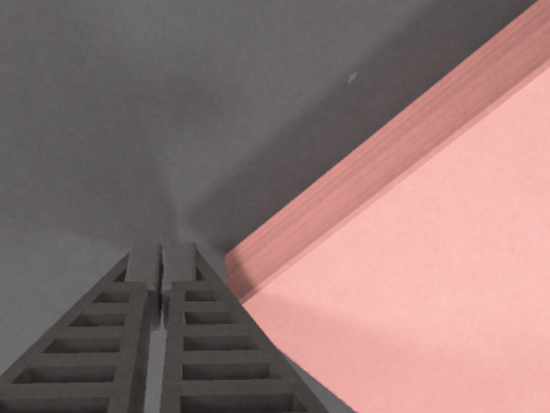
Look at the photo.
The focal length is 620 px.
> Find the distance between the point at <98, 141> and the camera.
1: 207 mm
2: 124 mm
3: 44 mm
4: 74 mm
2: 124 mm
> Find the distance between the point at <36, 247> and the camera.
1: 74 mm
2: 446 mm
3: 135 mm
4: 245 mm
3: 135 mm
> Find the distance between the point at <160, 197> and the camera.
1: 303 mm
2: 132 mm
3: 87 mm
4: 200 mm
2: 132 mm
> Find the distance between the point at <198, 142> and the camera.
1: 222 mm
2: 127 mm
2: 127 mm
